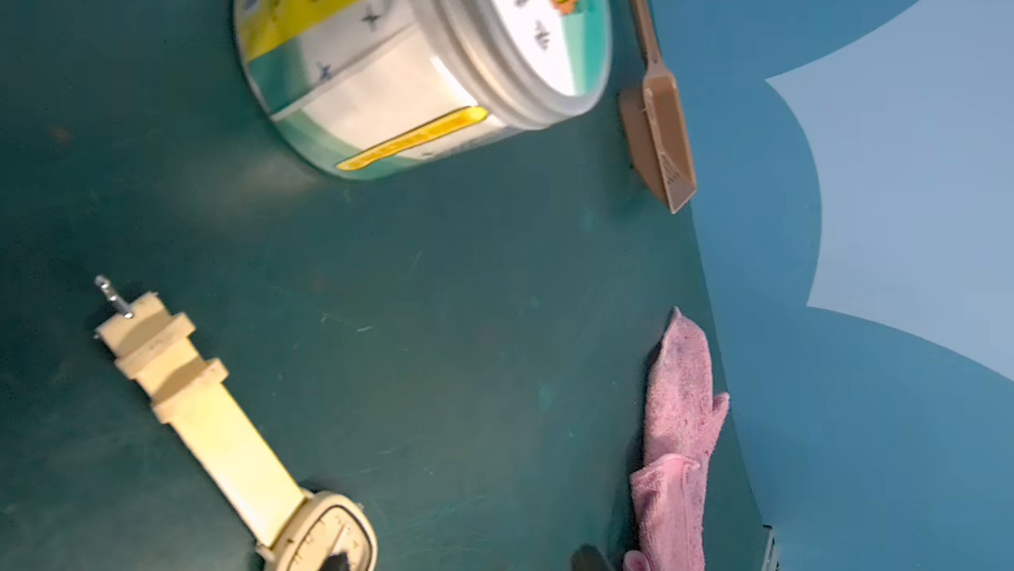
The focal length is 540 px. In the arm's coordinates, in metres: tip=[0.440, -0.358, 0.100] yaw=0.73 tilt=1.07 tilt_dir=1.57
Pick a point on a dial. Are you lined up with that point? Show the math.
Dial: pixel (310, 535)
Spot straight below the gripper: (226, 504)
Error right in the picture ≈ 0.026 m
Error up in the picture ≈ -0.011 m
Picture right, in the arm's axes = (cos(yaw), sin(yaw)) = (cos(0.73), sin(0.73)) = (0.745, 0.667)
Picture up, in the arm's axes = (-sin(yaw), cos(yaw)) = (-0.667, 0.745)
Move = error right × picture right + error up × picture up = 0.026 × (0.745, 0.667) + (-0.011) × (-0.667, 0.745) = (0.027, 0.009) m
Target = tip + move = (0.440, -0.358) + (0.027, 0.009) = (0.467, -0.349) m
Length of the move = √(0.027² + 0.009²) = 0.028 m
Lined up (within 0.02 m)? 0.028 ≥ 0.02, so no
